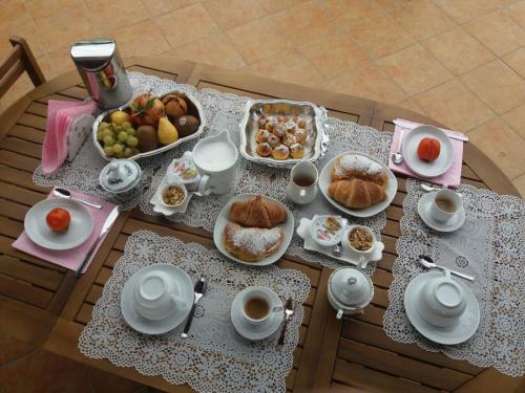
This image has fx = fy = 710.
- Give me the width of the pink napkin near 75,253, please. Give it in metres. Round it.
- 0.2 m
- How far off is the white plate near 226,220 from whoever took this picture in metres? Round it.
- 1.6 m
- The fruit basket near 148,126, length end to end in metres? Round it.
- 0.3 m
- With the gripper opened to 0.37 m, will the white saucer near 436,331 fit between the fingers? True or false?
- true
